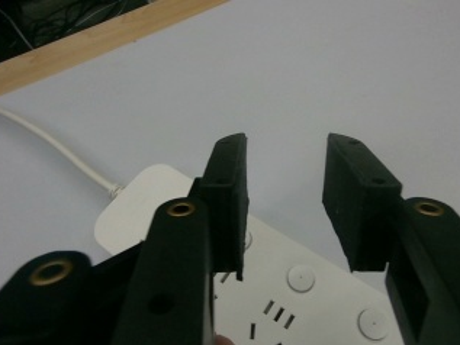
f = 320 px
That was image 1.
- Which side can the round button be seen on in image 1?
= right
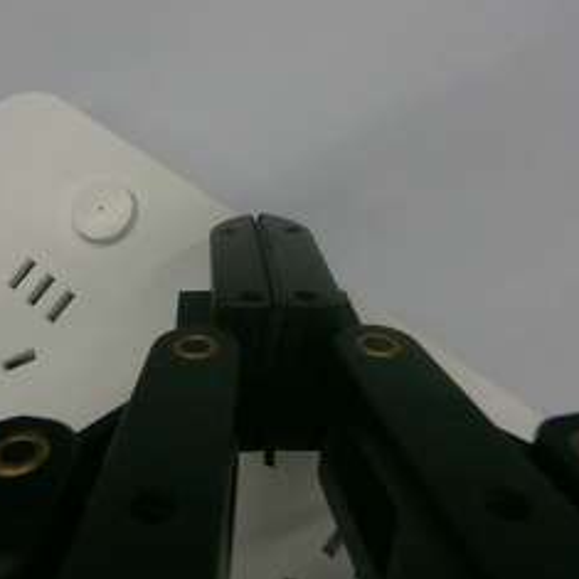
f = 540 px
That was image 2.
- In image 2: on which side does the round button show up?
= left
